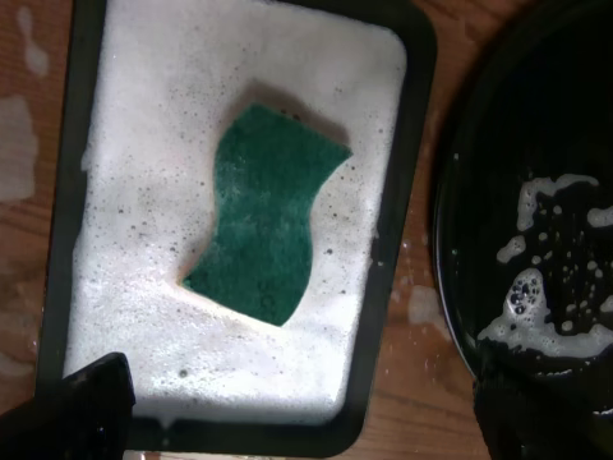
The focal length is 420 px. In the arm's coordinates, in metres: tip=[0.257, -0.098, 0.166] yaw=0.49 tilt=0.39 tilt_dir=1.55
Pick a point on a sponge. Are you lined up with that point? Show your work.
Sponge: pixel (262, 219)
Going straight down, the gripper lands at: (251, 259)
Offset right in the picture: about 0.006 m
Offset up in the picture: about 0.023 m
Picture right, in the arm's axes = (cos(yaw), sin(yaw)) = (cos(0.49), sin(0.49)) = (0.882, 0.471)
Picture up, in the arm's axes = (-sin(yaw), cos(yaw)) = (-0.471, 0.882)
Move = offset right * picture right + offset up * picture up = 0.006 * (0.882, 0.471) + 0.023 * (-0.471, 0.882) = (-0.006, 0.023) m
Goal = tip + move = (0.257, -0.098) + (-0.006, 0.023) = (0.251, -0.075) m
Length of the move = sqrt((-0.006)^2 + 0.023^2) = 0.024 m
Lined up (within 0.02 m)? 0.024 >= 0.02, so no
